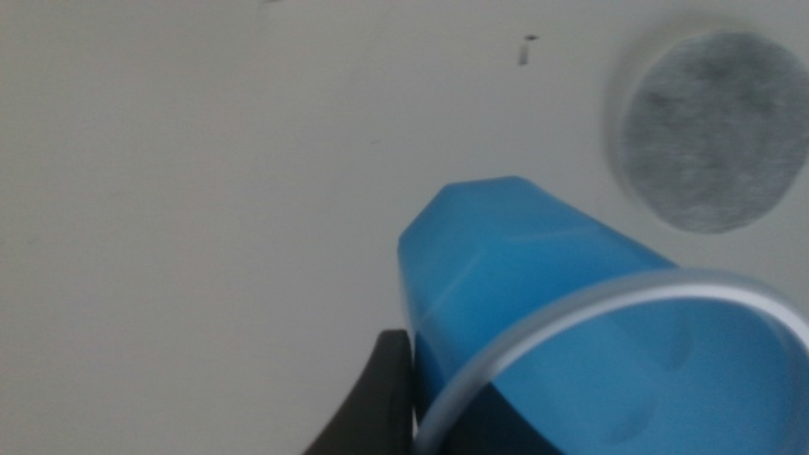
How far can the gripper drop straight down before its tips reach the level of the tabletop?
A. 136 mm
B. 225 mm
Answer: A.
